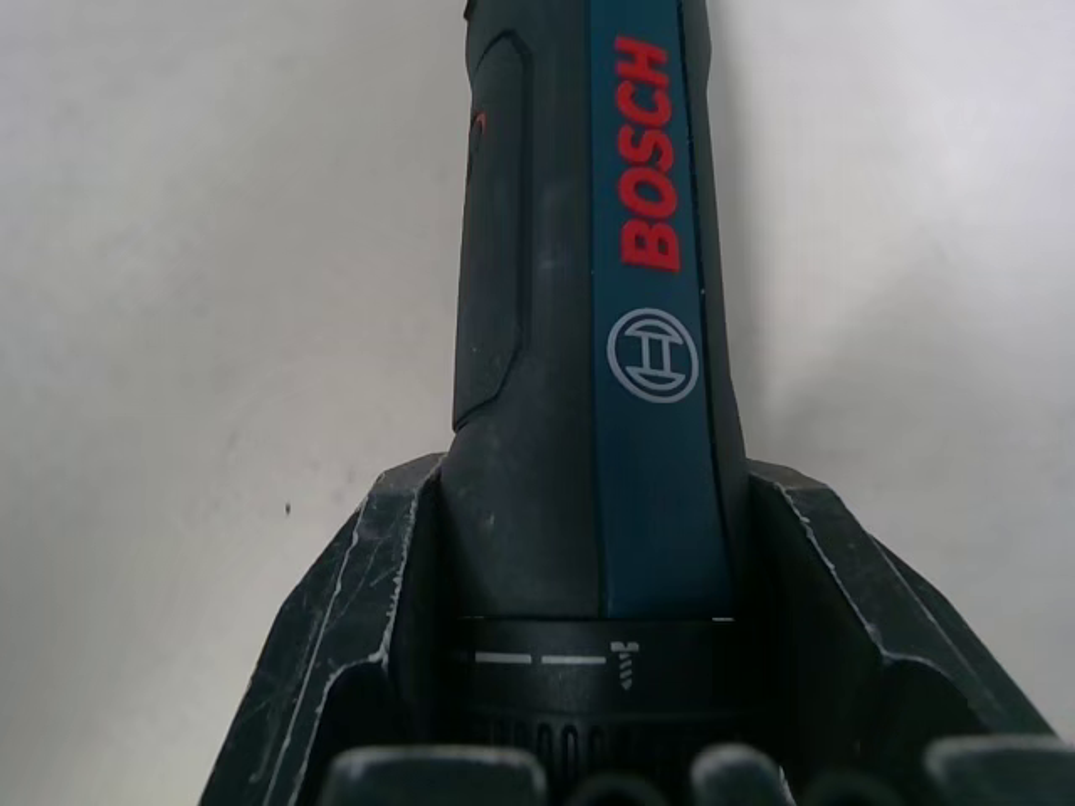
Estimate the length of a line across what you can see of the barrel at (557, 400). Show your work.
Real size ≈ 3.5 cm
Edges: (454, 402), (735, 399)
Size in the image = √((735 − 454)² + (402 − 399)²) = 281 px
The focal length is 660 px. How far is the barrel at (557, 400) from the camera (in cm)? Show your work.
Distance from the camera = focal length × real size ÷ size in the image = 660 × 3.5 ÷ 281 = 8.2 cm
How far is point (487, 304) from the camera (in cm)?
8.5
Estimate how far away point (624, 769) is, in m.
0.064
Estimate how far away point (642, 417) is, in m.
0.075
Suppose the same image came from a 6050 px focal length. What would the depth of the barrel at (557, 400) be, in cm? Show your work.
Distance from the camera = focal length × real size ÷ size in the image = 6050 × 3.5 ÷ 281 = 75.4 cm
